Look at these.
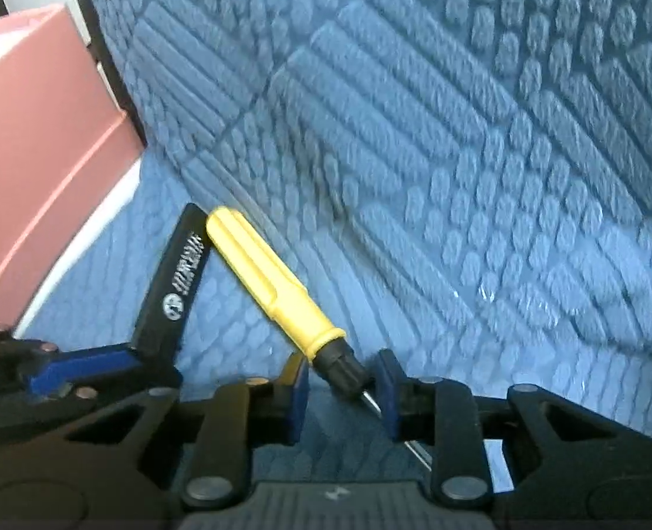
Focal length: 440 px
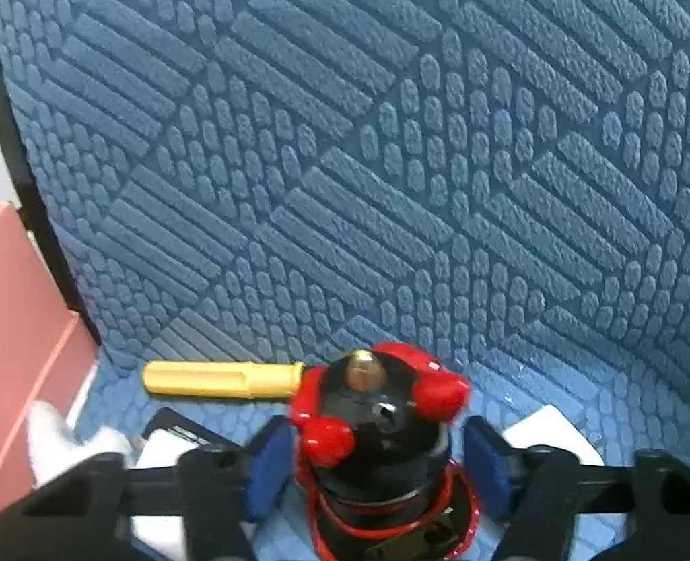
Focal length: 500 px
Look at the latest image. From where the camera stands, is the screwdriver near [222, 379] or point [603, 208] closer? point [603, 208]
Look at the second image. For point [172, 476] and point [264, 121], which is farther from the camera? point [264, 121]
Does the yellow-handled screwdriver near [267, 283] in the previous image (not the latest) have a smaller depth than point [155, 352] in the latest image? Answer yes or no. yes
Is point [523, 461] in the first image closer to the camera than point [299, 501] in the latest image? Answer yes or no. yes
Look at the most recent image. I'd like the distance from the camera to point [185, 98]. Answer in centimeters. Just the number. 18.8
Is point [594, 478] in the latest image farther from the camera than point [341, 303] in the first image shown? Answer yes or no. no
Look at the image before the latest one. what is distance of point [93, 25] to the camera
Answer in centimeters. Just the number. 18.5
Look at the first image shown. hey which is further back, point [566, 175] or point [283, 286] point [283, 286]
